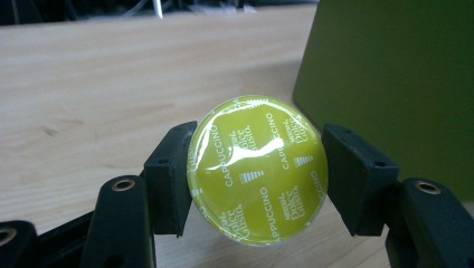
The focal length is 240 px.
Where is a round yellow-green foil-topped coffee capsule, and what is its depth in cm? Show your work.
Pixel: (257, 163)
Opposite edges: (257, 96), (257, 243)
Size in pixels = 243 - 96 = 147 px
Physical size ≈ 5.4 cm
Depth = focal length × physical size / size in pixels = 240 × 5.4 / 147 = 8.8 cm
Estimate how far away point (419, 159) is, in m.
0.129
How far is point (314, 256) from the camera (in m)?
0.133
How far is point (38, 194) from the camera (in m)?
0.147
